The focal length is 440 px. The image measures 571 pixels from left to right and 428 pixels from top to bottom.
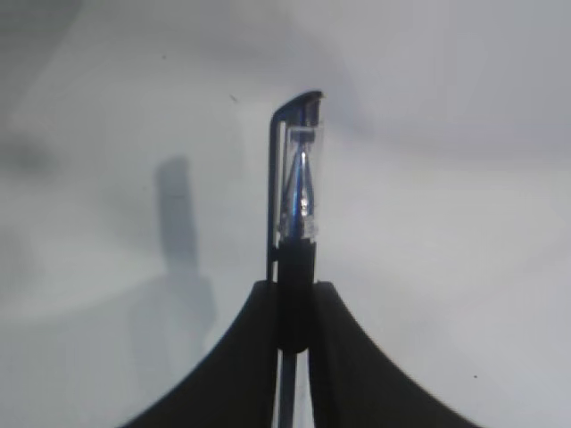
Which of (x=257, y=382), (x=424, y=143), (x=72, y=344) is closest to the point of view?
(x=257, y=382)

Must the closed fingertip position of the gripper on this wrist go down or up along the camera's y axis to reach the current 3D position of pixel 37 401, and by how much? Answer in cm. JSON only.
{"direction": "down", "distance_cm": 4.9}

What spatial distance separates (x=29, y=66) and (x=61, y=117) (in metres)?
0.023

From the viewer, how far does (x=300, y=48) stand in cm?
19.0

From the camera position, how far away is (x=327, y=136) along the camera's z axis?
19.3 centimetres

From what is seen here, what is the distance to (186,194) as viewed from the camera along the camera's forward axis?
184 mm

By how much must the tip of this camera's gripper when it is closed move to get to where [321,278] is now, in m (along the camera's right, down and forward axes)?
(0.013, 0.003, 0.074)

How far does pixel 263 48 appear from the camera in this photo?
18.8 centimetres

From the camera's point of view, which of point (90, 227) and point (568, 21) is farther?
point (568, 21)

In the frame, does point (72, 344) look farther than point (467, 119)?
No

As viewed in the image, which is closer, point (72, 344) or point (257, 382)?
point (257, 382)

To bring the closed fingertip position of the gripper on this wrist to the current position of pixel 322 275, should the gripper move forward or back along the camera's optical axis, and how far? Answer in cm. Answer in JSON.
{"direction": "forward", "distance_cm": 7.4}

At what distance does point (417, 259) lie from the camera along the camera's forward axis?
0.201 m

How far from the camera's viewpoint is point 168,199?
0.183 meters

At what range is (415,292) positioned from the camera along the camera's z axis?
0.659ft

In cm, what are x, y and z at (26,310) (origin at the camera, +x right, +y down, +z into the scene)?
(-10.3, 4.4, 17.6)

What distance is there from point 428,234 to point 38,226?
16.5 cm

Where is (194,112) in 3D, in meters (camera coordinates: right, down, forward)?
(-0.039, -0.036, 0.184)

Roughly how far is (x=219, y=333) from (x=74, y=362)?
0.058 metres

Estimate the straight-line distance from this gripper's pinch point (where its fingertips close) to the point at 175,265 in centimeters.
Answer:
8.1

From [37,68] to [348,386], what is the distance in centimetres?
17.0

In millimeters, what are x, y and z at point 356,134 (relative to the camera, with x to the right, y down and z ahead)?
(31, -29, 195)

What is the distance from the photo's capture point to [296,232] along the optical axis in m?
0.111

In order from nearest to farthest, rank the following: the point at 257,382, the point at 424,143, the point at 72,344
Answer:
the point at 257,382 < the point at 72,344 < the point at 424,143

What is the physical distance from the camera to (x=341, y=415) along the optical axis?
0.064 m

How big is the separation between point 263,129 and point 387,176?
2.34 inches

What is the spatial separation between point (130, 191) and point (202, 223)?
1.25 inches
